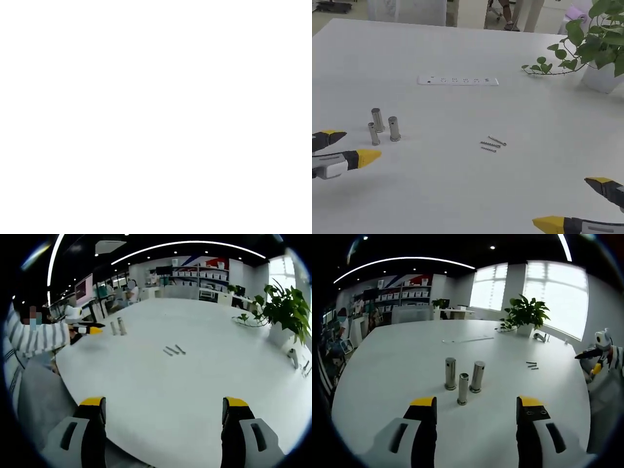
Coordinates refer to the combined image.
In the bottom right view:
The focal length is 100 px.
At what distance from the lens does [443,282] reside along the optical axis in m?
4.168

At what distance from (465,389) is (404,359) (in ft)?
0.726

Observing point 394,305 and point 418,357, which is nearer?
point 418,357

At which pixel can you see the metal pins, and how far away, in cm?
(463,380), 14.3 cm

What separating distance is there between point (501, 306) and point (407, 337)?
2.937 m

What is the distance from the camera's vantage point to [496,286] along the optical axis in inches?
112.22

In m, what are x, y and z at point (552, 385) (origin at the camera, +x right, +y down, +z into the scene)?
(0.237, 0.098, 0.239)

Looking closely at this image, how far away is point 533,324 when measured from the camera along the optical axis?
2.368 ft

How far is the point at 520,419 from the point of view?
0.077m

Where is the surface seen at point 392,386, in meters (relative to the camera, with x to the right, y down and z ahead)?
(-0.176, 0.071, 0.160)

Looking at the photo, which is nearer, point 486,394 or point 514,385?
point 486,394

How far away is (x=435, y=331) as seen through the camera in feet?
1.815

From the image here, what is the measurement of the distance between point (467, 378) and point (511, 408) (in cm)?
11.0

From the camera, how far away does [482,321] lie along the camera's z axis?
1.157m

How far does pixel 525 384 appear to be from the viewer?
24.1cm

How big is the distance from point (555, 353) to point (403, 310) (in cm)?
125.3

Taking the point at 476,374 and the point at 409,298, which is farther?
the point at 409,298

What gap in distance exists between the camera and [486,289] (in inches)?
126.35
